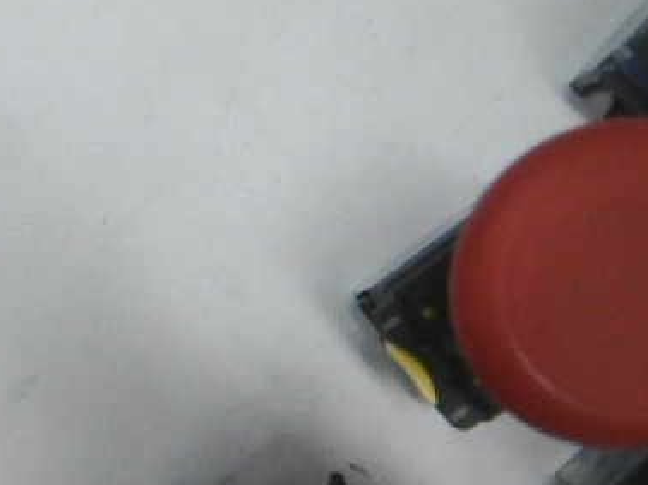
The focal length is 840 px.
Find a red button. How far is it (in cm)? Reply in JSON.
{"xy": [600, 266], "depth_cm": 9.7}
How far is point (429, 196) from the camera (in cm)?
17.2
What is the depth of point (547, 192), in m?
0.097
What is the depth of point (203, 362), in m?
0.176
